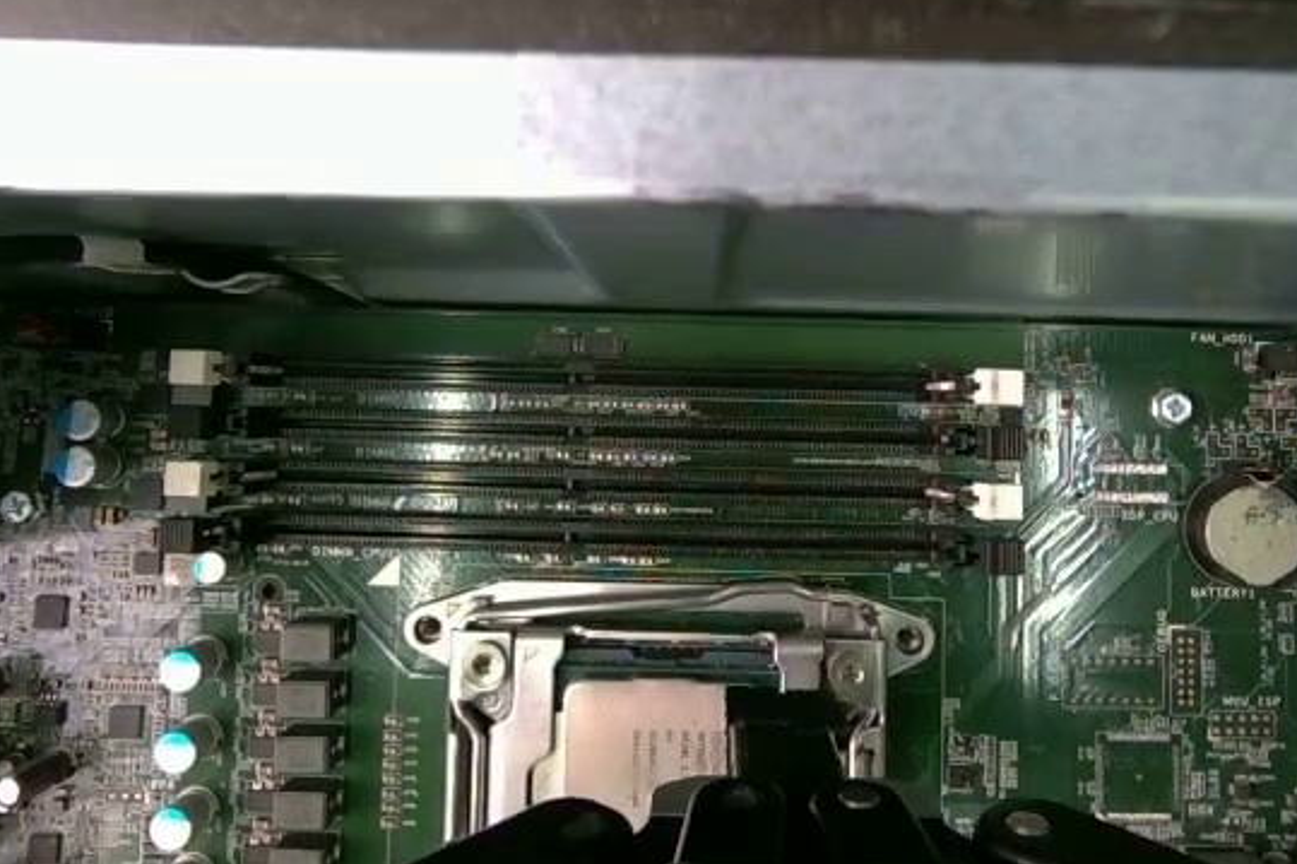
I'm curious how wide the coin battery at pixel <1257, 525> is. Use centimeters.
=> 2.4 cm.
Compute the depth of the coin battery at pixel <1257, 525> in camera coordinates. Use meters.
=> 0.182 m.
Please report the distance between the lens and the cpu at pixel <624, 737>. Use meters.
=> 0.178 m.
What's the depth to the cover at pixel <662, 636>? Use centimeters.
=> 17.9 cm.
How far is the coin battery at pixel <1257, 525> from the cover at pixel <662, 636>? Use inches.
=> 4.6 in.
